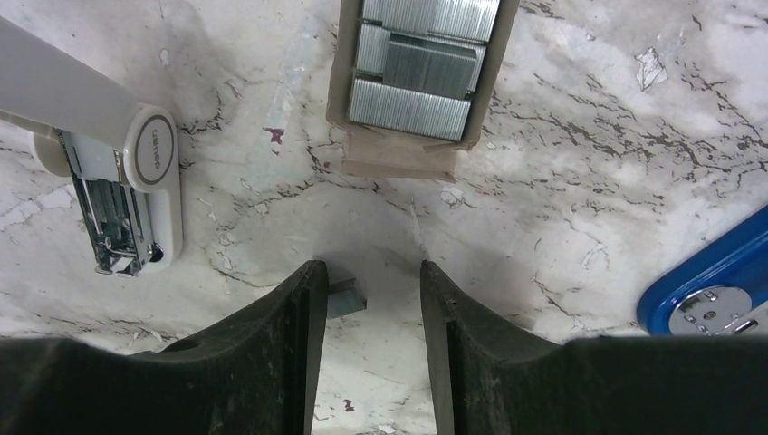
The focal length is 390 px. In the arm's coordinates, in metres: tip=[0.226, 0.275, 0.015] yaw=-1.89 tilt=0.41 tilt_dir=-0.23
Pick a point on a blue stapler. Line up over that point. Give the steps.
Blue stapler: pixel (707, 299)
Spot straight below the gripper: (372, 266)
Gap right in the picture ≈ 0.121 m
Gap up in the picture ≈ -0.007 m
Picture right, in the arm's axes = (cos(yaw), sin(yaw)) = (cos(-1.89), sin(-1.89)) = (-0.314, -0.949)
Picture up, in the arm's axes = (-sin(yaw), cos(yaw)) = (0.949, -0.314)
Move = gap right · picture right + gap up · picture up = 0.121 · (-0.314, -0.949) + (-0.007) · (0.949, -0.314) = (-0.045, -0.113) m
New position = tip + move = (0.226, 0.275) + (-0.045, -0.113) = (0.181, 0.162) m
Length of the move = √((-0.045)² + (-0.113)²) = 0.122 m
Already lined up (within 0.02 m)? 0.122 ≥ 0.02, so no
